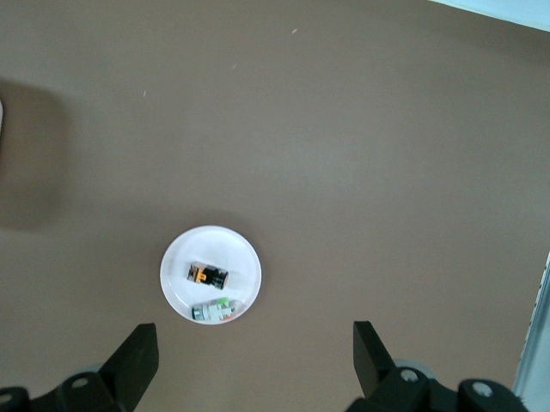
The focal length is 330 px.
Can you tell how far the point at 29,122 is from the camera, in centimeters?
about 58.0 cm
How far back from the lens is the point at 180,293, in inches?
about 24.2 in
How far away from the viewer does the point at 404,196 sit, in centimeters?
about 63.6 cm
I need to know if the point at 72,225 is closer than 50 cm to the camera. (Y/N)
N
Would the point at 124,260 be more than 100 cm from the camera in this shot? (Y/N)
N
